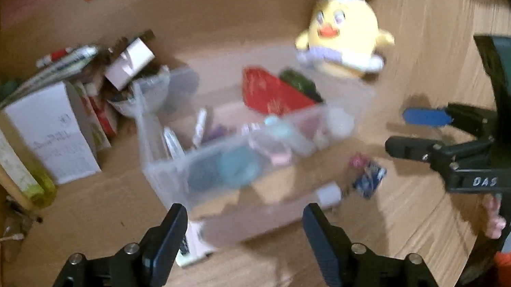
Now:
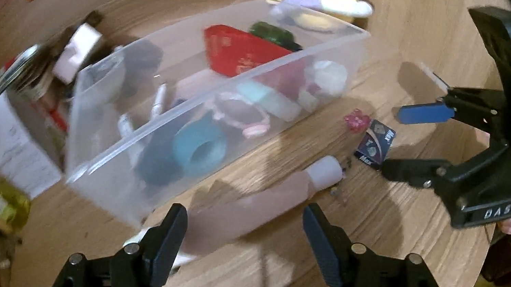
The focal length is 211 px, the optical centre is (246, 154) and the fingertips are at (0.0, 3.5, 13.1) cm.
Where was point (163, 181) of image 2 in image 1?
[208, 187]
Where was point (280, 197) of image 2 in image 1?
[296, 208]
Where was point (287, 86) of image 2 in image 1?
[306, 129]
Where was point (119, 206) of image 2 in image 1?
[170, 202]
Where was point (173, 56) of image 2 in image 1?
[211, 83]
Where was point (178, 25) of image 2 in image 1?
[219, 58]
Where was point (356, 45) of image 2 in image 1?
[363, 101]
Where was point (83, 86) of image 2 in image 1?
[138, 97]
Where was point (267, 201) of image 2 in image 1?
[283, 211]
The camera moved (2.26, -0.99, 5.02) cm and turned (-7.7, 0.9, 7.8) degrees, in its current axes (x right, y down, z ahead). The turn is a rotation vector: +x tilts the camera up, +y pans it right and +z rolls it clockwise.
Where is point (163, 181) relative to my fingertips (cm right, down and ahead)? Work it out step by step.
Same point in image 1: (208, 187)
Lens distortion: too large to triangulate
Depth: about 13.4 cm
Right of the camera: about -5.6 cm
Down from the camera: about 1.8 cm
From the fingertips = (right, down, depth) - fingertips = (-5.6, 1.8, 13.4) - (0.0, 3.5, 13.1) = (-5.6, -1.7, 0.3) cm
Would the fingertips close on that exact spot? no
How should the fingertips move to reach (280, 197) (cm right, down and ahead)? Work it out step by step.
Same point in image 1: (296, 208)
Lens distortion: too large to triangulate
Depth: about 13.1 cm
Right of the camera = (x - centre x) * depth / focal length = (280 - 246) * 13.1 / 211 = 2.1 cm
Down from the camera = (y - centre y) * depth / focal length = (197 - 154) * 13.1 / 211 = 2.7 cm
From the fingertips = (right, down, depth) - fingertips = (2.1, 2.7, 13.1) - (0.0, 3.5, 13.1) = (2.1, -0.8, 0.0) cm
Would the fingertips close on that exact spot? maybe
